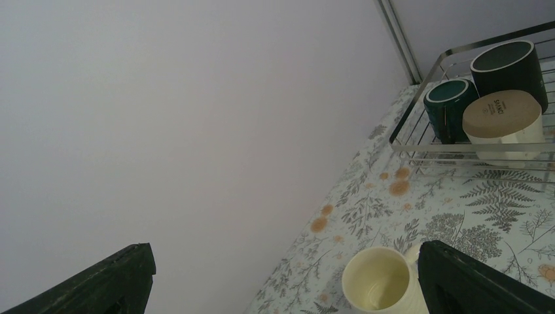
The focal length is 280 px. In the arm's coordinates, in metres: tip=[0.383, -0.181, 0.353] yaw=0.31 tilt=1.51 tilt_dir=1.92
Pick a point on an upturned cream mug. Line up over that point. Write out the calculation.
Upturned cream mug: pixel (502, 124)
Going straight down, the gripper lands: below the picture
Gap right in the picture ~ 0.211 m
Gap up in the picture ~ 0.301 m
Picture right, in the arm's axes = (cos(yaw), sin(yaw)) = (cos(0.31), sin(0.31)) = (0.952, 0.305)
Picture up, in the arm's axes = (-sin(yaw), cos(yaw)) = (-0.305, 0.952)
Move = gap right * picture right + gap up * picture up = 0.211 * (0.952, 0.305) + 0.301 * (-0.305, 0.952) = (0.109, 0.351) m
Goal = tip + move = (0.383, -0.181) + (0.109, 0.351) = (0.492, 0.170) m
Distance to move = sqrt(0.109**2 + 0.351**2) = 0.368 m
Already lined up (within 0.02 m)? 0.368 >= 0.02, so no
